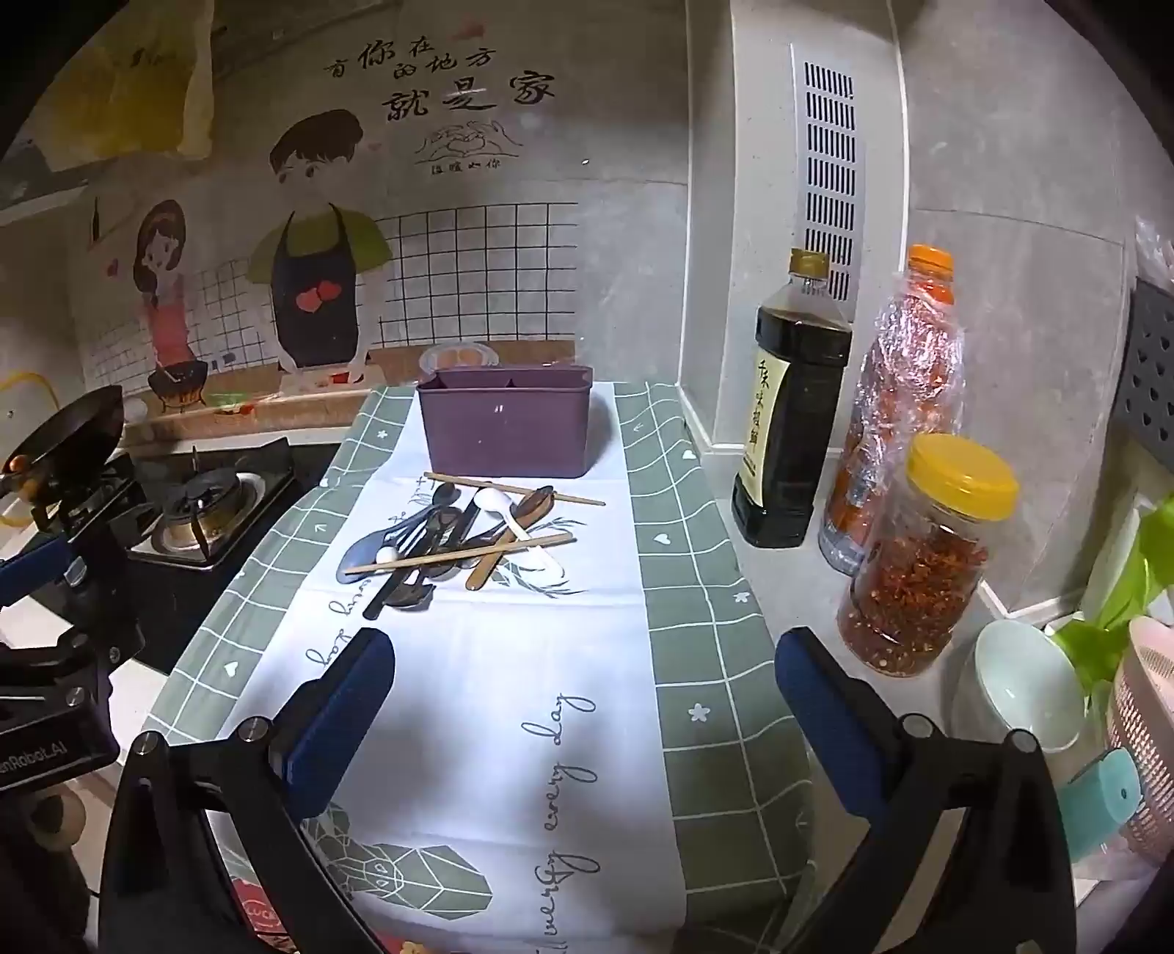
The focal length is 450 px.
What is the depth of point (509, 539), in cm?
40.0
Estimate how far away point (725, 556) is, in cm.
37.3
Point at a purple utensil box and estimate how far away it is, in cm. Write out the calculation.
Location: (507, 419)
Endpoints: (423, 421), (588, 421)
Apparent span = 588 - 423 = 165 px
Real span: about 17.8 cm
Depth = focal length * real span / apparent span = 450 * 17.8 / 165 = 48.5 cm
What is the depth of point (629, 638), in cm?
30.9
